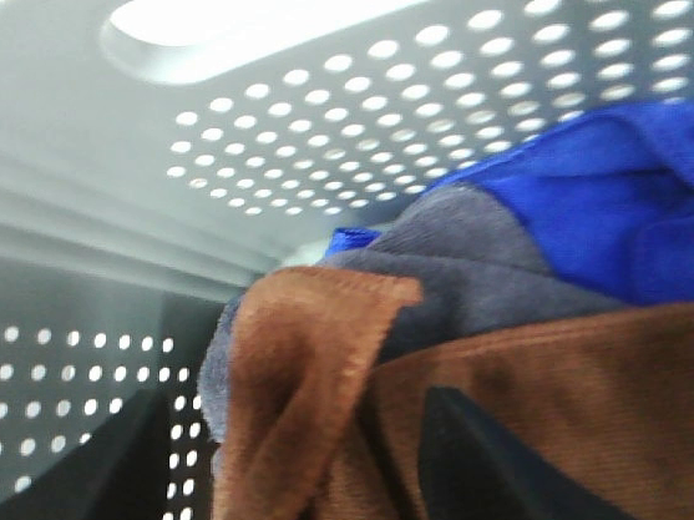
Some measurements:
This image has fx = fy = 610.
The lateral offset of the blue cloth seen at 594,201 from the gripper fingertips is 8.1 centimetres right.
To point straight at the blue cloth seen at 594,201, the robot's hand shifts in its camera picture up.
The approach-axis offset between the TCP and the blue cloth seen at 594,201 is 5.8 centimetres.
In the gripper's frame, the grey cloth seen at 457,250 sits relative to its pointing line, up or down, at 1.5 centimetres up.
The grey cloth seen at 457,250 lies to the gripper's right.
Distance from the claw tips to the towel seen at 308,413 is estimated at 0.9 centimetres.
